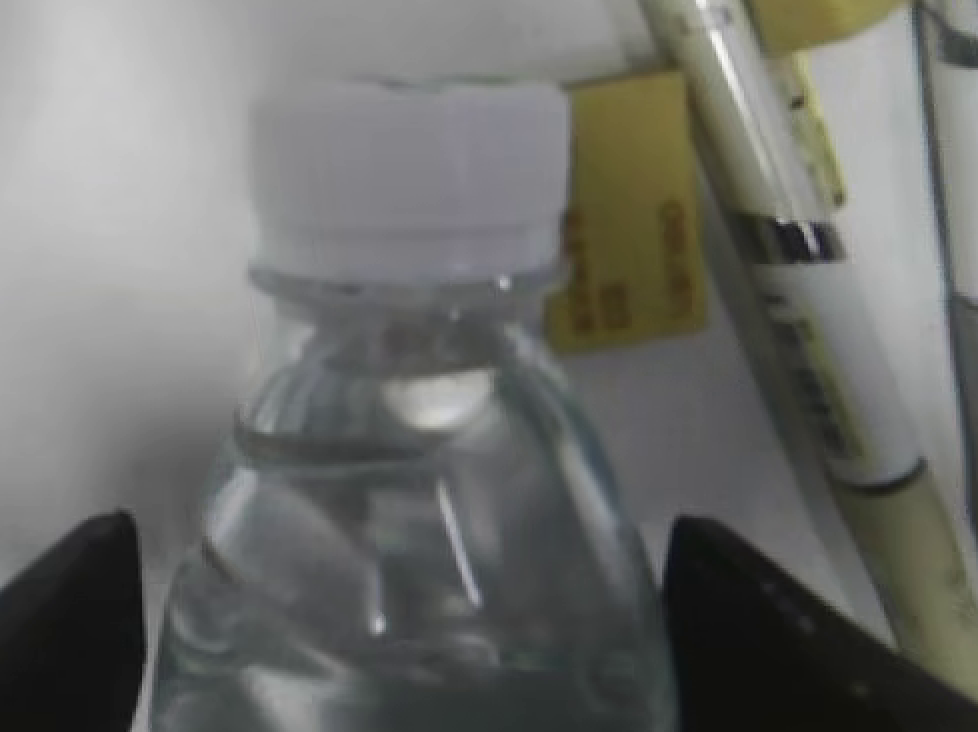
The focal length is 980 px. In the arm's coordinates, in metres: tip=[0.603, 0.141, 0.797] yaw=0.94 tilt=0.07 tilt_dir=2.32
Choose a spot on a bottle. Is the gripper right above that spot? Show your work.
Bottle: at (413, 649)
Going straight down, the gripper lands at: (399, 613)
Error right in the picture ≈ 0.001 m
Error up in the picture ≈ 0.007 m (as if seen from straight overhead; perspective puts the point's pixel below the landing spot)
Picture right, in the arm's axes = (cos(yaw), sin(yaw)) = (cos(0.94), sin(0.94)) = (0.590, 0.808)
Picture up, in the arm's axes = (-sin(yaw), cos(yaw)) = (-0.808, 0.590)
Move = error right × picture right + error up × picture up = 0.001 × (0.590, 0.808) + 0.007 × (-0.808, 0.590) = (-0.005, 0.005) m
Goal = tip + move = (0.603, 0.141) + (-0.005, 0.005) = (0.598, 0.146) m
Distance to move = √((-0.005)² + 0.005²) = 0.007 m
Lined up (within 0.02 m)? 0.007 < 0.02, so yes
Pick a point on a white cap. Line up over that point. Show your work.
White cap: at (383, 181)
Going straight down, the gripper lands at: (399, 613)
Error right in the picture ≈ -0.003 m
Error up in the picture ≈ 0.051 m
Picture right, in the arm's axes = (cos(yaw), sin(yaw)) = (cos(0.94), sin(0.94)) = (0.590, 0.808)
Picture up, in the arm's axes = (-sin(yaw), cos(yaw)) = (-0.808, 0.590)
Move = error right × picture right + error up × picture up = -0.003 × (0.590, 0.808) + 0.051 × (-0.808, 0.590) = (-0.043, 0.028) m
Goal = tip + move = (0.603, 0.141) + (-0.043, 0.028) = (0.560, 0.169) m
Distance to move = √((-0.043)² + 0.028²) = 0.051 m
Already lined up (within 0.02 m)? 0.051 ≥ 0.02, so no
